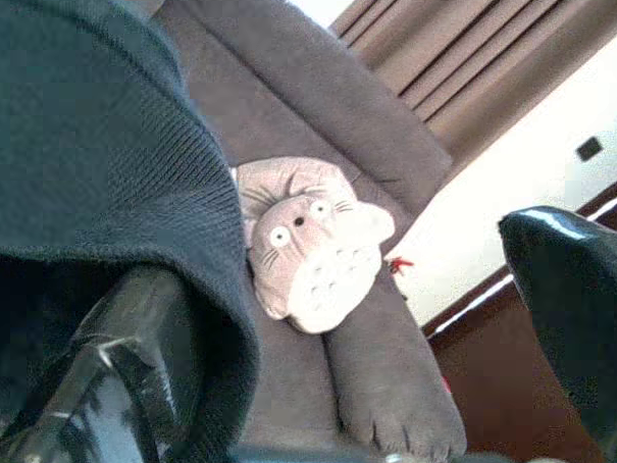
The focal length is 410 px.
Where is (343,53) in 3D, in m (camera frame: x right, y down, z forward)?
(0.075, -0.387, 0.885)

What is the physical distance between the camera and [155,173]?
9.9cm

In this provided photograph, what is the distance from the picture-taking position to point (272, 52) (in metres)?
0.862

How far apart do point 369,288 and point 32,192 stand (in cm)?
69.5

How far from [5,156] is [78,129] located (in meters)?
0.015

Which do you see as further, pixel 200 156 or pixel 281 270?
pixel 281 270

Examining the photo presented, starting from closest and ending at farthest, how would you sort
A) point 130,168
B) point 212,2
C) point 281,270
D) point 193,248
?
point 193,248 → point 130,168 → point 281,270 → point 212,2

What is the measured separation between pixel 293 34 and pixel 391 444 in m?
0.789

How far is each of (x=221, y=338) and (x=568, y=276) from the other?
6.7 cm

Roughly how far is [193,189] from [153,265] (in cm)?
3.4

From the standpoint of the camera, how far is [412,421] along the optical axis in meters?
0.618

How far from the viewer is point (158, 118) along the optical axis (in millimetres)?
98

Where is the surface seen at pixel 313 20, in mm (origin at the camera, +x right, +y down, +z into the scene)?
(11, -450, 867)

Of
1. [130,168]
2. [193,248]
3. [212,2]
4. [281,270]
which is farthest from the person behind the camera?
[212,2]

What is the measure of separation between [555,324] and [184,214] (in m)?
0.081

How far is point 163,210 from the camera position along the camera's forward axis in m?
0.090

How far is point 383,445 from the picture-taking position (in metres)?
0.607

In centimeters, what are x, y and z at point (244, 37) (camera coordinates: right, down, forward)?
(-13.5, -40.8, 85.1)

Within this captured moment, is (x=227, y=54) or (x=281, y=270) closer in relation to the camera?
(x=281, y=270)

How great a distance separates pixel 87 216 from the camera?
0.091 metres

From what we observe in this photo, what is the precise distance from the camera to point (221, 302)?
0.074m

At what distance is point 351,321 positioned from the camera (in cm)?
73.8

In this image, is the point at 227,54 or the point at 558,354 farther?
the point at 227,54
